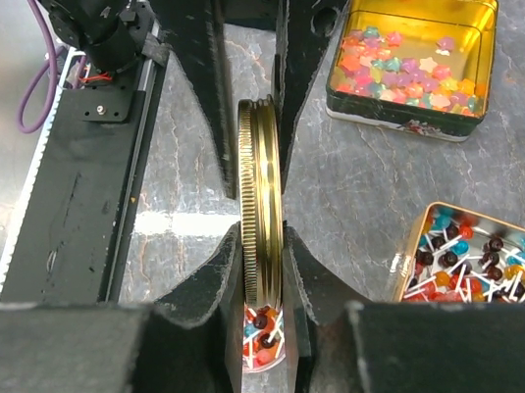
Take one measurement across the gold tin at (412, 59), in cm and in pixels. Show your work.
Actual size ≈ 17.6 cm
Endpoints: (338, 49), (491, 71)
Size in pixels = sqrt((491 - 338)^2 + (71 - 49)^2) = 155 px
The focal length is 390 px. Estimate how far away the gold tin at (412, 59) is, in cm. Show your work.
Depth = focal length * actual size / size in pixels = 390 * 17.6 / 155 = 44.3 cm
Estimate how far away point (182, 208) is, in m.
0.444
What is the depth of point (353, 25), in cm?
49.7
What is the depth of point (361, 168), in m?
0.441
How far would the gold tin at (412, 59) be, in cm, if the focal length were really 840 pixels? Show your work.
Depth = focal length * actual size / size in pixels = 840 * 17.6 / 155 = 95.4 cm
